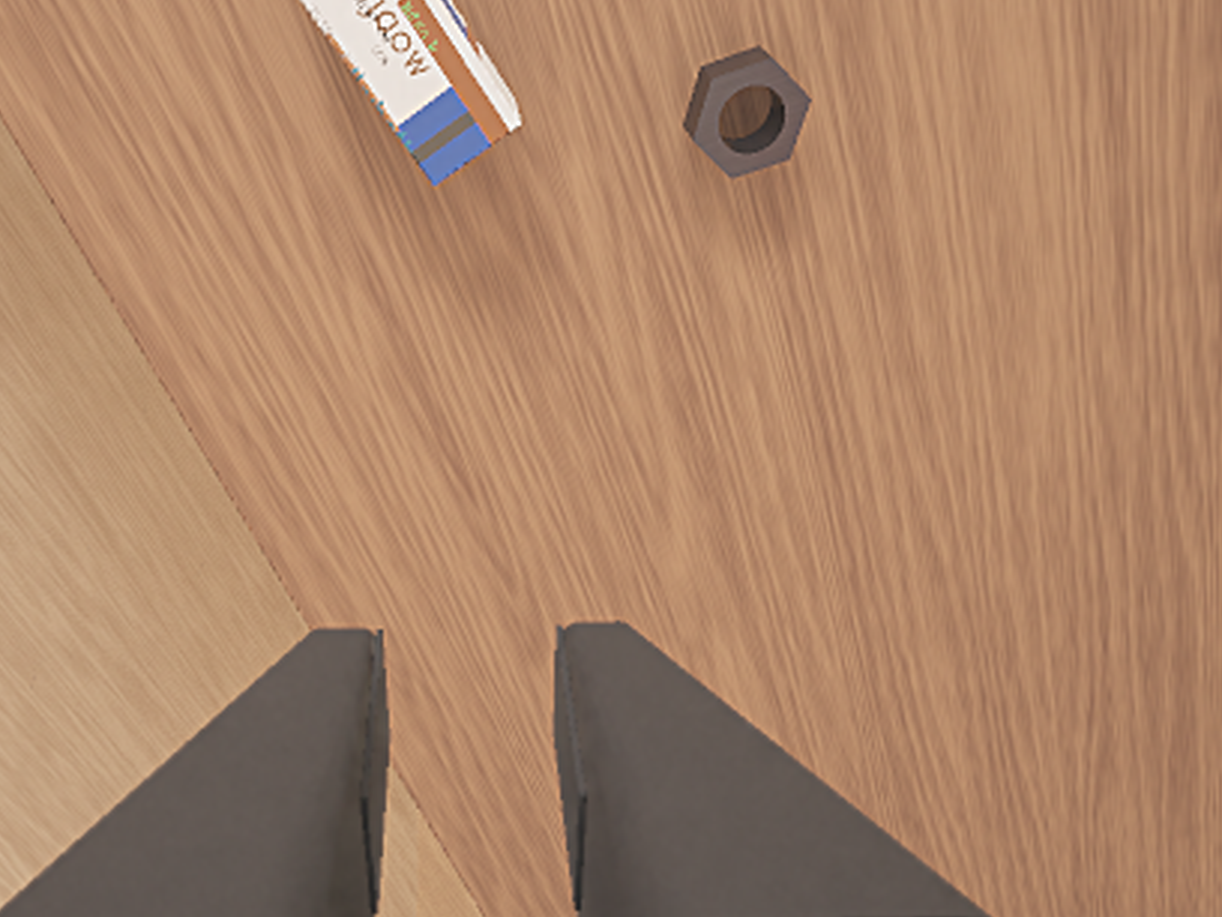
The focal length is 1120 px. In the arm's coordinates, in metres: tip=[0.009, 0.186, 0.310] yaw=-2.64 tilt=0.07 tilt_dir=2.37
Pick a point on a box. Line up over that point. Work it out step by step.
Box: pixel (408, 46)
Going straight down, the gripper lands at: (437, 73)
Gap right in the picture ≈ -0.007 m
Gap up in the picture ≈ 0.007 m
Picture right, in the arm's axes = (cos(yaw), sin(yaw)) = (cos(-2.64), sin(-2.64)) = (-0.877, -0.481)
Picture up, in the arm's axes = (-sin(yaw), cos(yaw)) = (0.481, -0.877)
Move = gap right · picture right + gap up · picture up = -0.007 · (-0.877, -0.481) + 0.007 · (0.481, -0.877) = (0.010, -0.003) m
Target = tip + move = (0.009, 0.186) + (0.010, -0.003) = (0.019, 0.183) m
Length of the move = √(0.010² + (-0.003)²) = 0.010 m
Already lined up (within 0.02 m)? 0.010 < 0.02, so yes
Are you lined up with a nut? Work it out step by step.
Nut: pixel (774, 127)
Going straight down, the gripper lands at: (437, 73)
Gap right in the picture ≈ 0.106 m
Gap up in the picture ≈ -0.025 m
Picture right, in the arm's axes = (cos(yaw), sin(yaw)) = (cos(-2.64), sin(-2.64)) = (-0.877, -0.481)
Picture up, in the arm's axes = (-sin(yaw), cos(yaw)) = (0.481, -0.877)
Move = gap right · picture right + gap up · picture up = 0.106 · (-0.877, -0.481) + (-0.025) · (0.481, -0.877) = (-0.105, -0.029) m
Target = tip + move = (0.009, 0.186) + (-0.105, -0.029) = (-0.096, 0.157) m
Length of the move = √((-0.105)² + (-0.029)²) = 0.109 m
Lined up (within 0.02 m)? 0.109 ≥ 0.02, so no
